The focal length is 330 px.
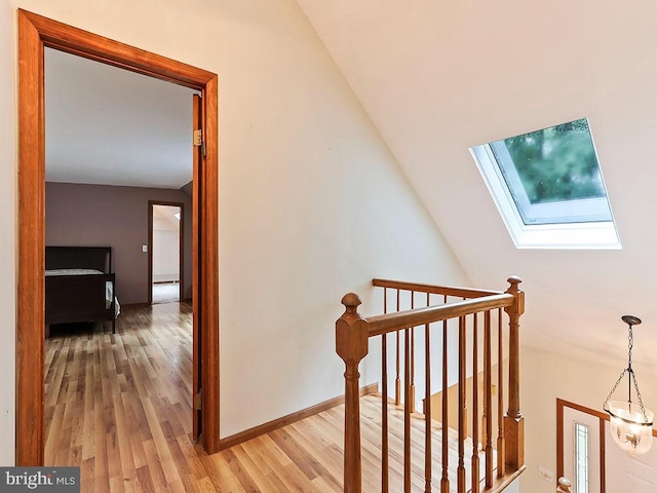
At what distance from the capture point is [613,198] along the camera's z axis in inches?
79.4

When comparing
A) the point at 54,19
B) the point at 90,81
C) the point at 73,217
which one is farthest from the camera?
the point at 73,217

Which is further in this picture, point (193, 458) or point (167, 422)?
point (167, 422)

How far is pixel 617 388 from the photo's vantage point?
10.5ft

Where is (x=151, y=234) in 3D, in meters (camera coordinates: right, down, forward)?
(-3.32, -0.22, 6.19)

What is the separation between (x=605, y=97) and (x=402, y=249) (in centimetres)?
158

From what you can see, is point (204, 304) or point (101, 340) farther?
point (101, 340)

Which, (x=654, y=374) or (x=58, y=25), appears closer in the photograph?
(x=58, y=25)

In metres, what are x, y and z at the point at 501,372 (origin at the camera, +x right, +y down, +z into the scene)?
(0.91, 0.66, 1.73)

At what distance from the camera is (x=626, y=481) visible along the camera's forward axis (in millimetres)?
3355

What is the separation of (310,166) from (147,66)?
102 centimetres

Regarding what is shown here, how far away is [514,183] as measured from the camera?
8.68ft

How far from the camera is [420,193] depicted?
2.91 meters

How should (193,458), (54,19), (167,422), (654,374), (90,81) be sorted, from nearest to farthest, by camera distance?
(54,19)
(193,458)
(167,422)
(90,81)
(654,374)

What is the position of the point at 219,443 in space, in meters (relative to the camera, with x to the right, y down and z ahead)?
(-0.59, 1.06, 1.78)

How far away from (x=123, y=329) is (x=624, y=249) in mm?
5215

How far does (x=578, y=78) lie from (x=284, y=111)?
1593mm

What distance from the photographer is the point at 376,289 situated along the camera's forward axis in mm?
2592

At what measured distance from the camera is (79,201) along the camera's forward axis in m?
5.65

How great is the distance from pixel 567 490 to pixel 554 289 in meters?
1.66

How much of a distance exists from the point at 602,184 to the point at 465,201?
87cm

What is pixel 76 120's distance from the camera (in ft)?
10.3

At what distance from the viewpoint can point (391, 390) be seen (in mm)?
2771
